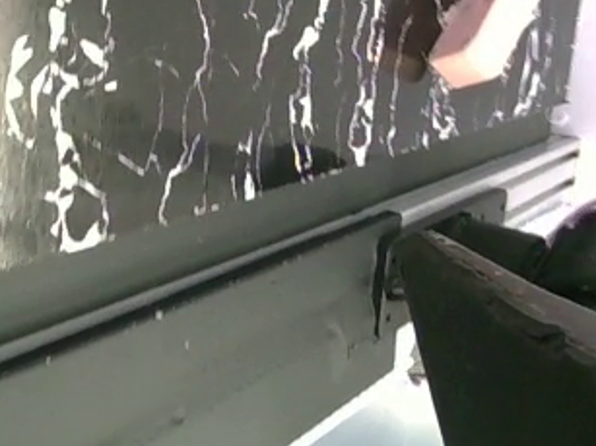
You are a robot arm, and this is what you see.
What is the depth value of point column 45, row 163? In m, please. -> 0.274 m
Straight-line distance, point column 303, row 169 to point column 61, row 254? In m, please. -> 0.164 m
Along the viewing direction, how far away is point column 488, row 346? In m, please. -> 0.116 m
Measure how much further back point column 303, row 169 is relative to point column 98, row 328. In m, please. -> 0.099 m
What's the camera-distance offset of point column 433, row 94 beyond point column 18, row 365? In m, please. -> 0.238 m
